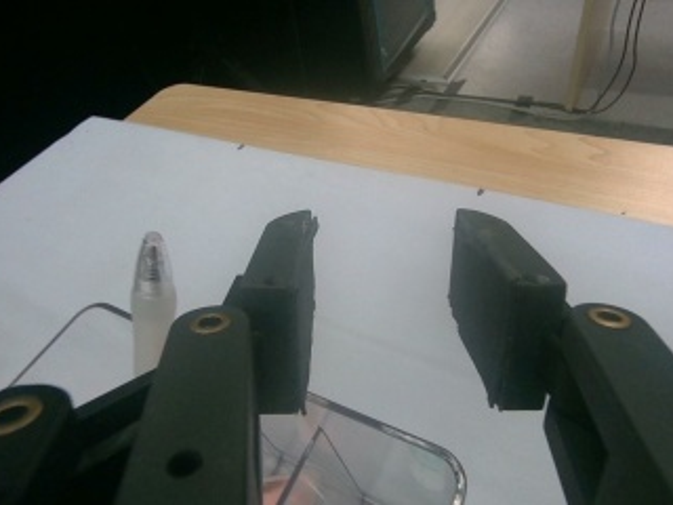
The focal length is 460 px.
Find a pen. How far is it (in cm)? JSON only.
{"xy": [154, 299], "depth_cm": 12.1}
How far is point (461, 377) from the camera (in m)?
0.217
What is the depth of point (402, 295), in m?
0.254
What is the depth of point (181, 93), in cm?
50.8
